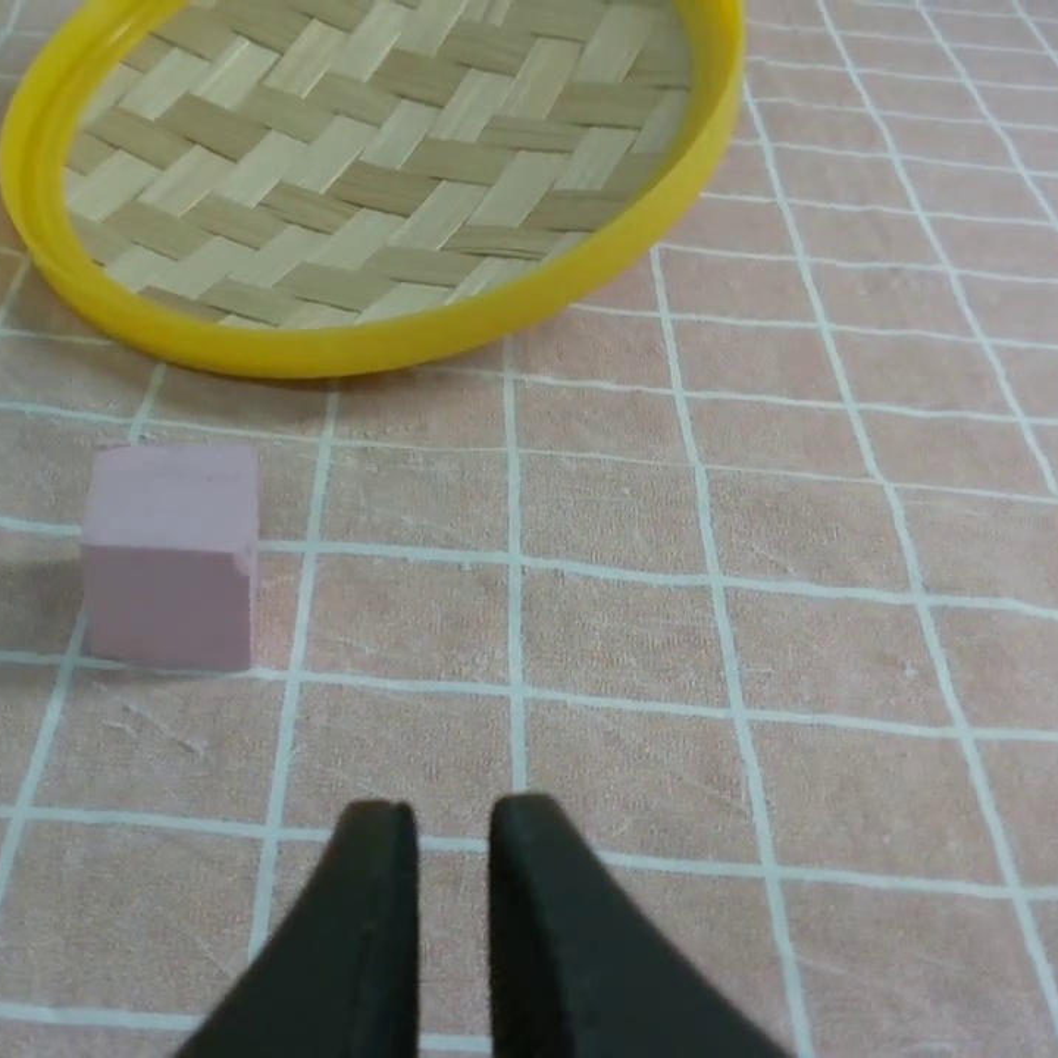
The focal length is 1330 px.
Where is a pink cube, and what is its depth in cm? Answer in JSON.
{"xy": [172, 504], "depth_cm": 27.2}
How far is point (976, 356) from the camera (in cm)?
39.7
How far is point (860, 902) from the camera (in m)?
0.254
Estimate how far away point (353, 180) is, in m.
0.416
